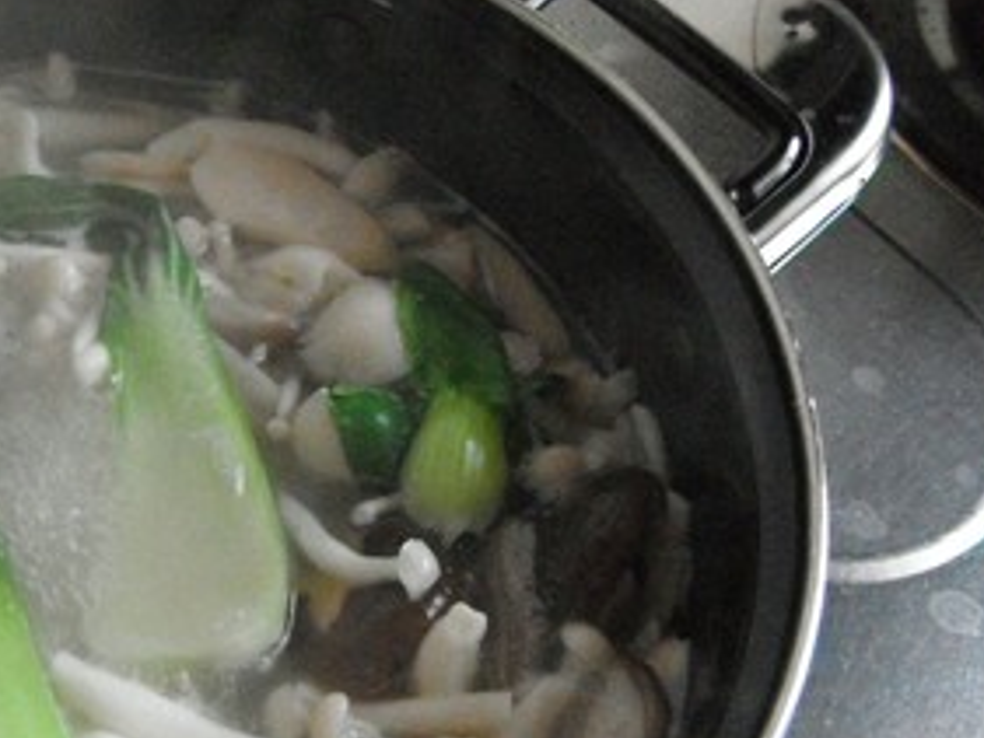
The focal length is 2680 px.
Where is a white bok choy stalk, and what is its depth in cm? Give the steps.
Pixel: (166, 435)
Edges: (71, 180), (236, 662)
Size in pixels = sqrt((236 - 71)^2 + (662 - 180)^2) = 509 px
Real size: about 9.2 cm
Distance = focal length * real size / size in pixels = 2680 * 9.2 / 509 = 48.4 cm
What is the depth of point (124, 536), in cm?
47.8
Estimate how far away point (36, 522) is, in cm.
48.2
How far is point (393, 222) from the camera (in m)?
0.53
